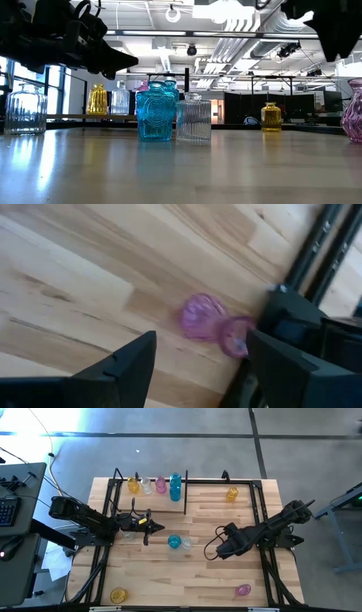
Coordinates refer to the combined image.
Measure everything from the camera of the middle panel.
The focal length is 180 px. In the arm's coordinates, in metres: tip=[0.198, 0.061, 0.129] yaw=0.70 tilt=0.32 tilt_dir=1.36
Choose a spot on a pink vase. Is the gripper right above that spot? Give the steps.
Pink vase: at (199, 324)
Where the gripper would land: (164, 302)
Gap right in the image: about 0.050 m
Gap up in the image: about -0.033 m
Image right, in the arm's axes = (cos(yaw), sin(yaw)) = (cos(0.70), sin(0.70)) = (0.765, 0.644)
Image up, in the arm's axes = (-sin(yaw), cos(yaw)) = (-0.644, 0.765)
Move = gap right * image right + gap up * image up = 0.050 * (0.765, 0.644) + (-0.033) * (-0.644, 0.765) = (0.060, 0.007) m
Target = tip + move = (0.198, 0.061) + (0.060, 0.007) = (0.258, 0.068) m
Length of the move = sqrt(0.060^2 + 0.007^2) = 0.060 m
Lined up (within 0.02 m)? 0.060 >= 0.02, so no
